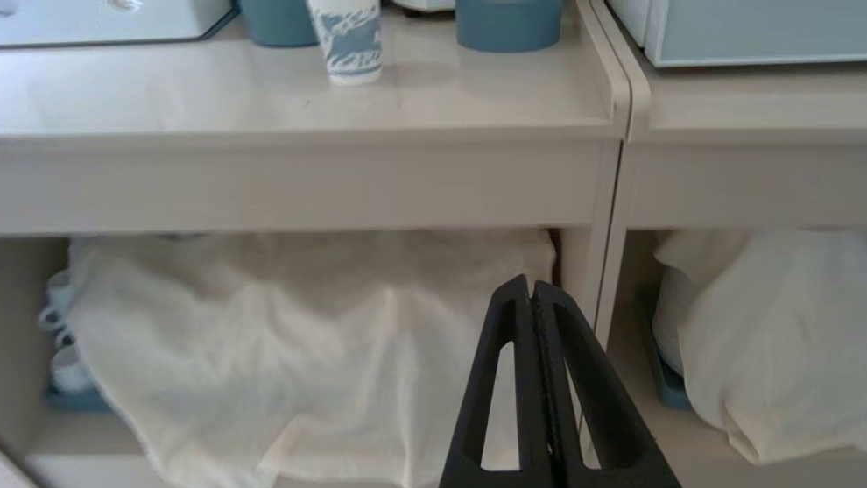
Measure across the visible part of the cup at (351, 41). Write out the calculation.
True span ≈ 5.4 cm
Edge pixels: (320, 43), (380, 40)
Span in the image = √((380 - 320)² + (43 - 40)²) = 60 px
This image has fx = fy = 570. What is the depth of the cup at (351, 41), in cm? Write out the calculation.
Depth = focal length × true span / span in the image = 570 × 5.4 / 60 = 51.3 cm
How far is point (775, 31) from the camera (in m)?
0.519
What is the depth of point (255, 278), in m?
0.771
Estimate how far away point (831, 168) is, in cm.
49.1
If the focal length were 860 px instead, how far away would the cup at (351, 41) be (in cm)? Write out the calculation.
Depth = focal length × true span / span in the image = 860 × 5.4 / 60 = 77.4 cm
